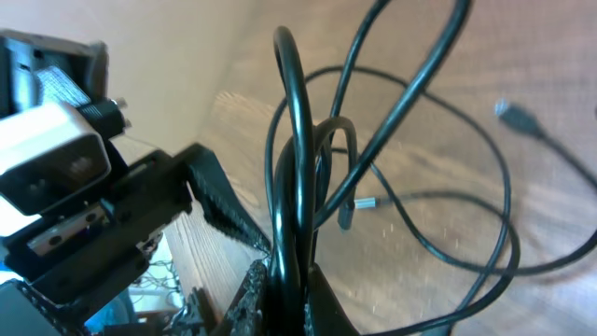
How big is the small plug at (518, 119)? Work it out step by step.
True size ~ 4.7 cm
Opposite edges: (497, 102), (540, 137)
Size in the image = sqrt((540 - 497)**2 + (137 - 102)**2) = 55 px
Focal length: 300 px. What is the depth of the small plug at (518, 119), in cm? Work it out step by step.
Depth = focal length * true size / size in the image = 300 * 4.7 / 55 = 25.6 cm
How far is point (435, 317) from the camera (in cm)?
24.8
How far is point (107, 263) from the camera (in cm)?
18.9
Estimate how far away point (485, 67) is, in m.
0.285
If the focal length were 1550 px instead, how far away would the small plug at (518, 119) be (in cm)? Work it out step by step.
Depth = focal length * true size / size in the image = 1550 * 4.7 / 55 = 132.5 cm
